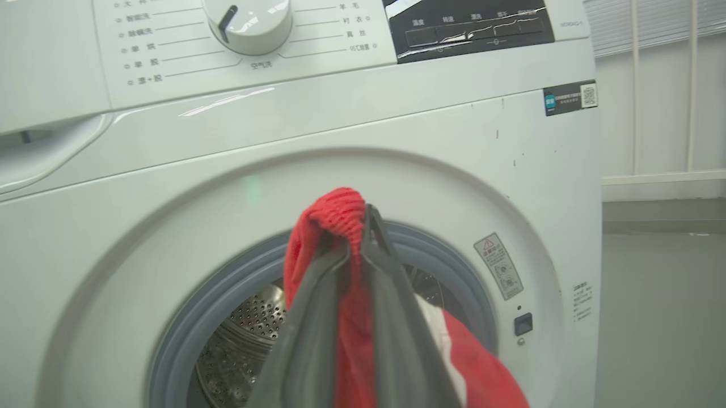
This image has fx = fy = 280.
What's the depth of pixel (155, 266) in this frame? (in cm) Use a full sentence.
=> In camera coordinates, pixel (155, 266) has a depth of 20.9 centimeters.
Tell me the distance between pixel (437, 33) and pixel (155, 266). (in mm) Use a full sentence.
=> Pixel (155, 266) lies at a distance from pixel (437, 33) of about 281 millimeters.
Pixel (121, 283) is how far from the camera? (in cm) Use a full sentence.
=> From the lens, pixel (121, 283) is about 20.6 centimeters away.
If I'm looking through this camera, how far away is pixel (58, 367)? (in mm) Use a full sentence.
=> The estimated depth of pixel (58, 367) from the camera is 198 millimeters.
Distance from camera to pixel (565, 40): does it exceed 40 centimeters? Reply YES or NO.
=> NO.
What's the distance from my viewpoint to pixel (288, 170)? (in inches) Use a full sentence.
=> The range from the camera to pixel (288, 170) is 8.5 inches.
